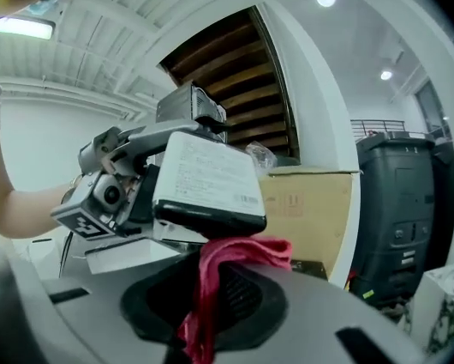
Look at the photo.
The distance of the dispenser at pixel (x=204, y=183) from pixel (x=216, y=128) is about 10.5 cm.
Measured from the camera, pixel (x=311, y=101) is 71.8 cm away.
distance from the pink cloth at pixel (x=206, y=303) to pixel (x=117, y=219) is roughly 12.2 cm
For pixel (x=318, y=210) versus the pink cloth at pixel (x=206, y=303), closer to the camera is the pink cloth at pixel (x=206, y=303).
The dispenser at pixel (x=204, y=183) sits 7.6 cm from the camera.
The distance from the camera to pixel (x=297, y=112) is 144.0 cm.
The real-world distance between pixel (x=311, y=101) and pixel (x=297, y=112) is approximately 85.8 cm.
The estimated depth of pixel (x=117, y=219) from the camera is 10.6 cm.
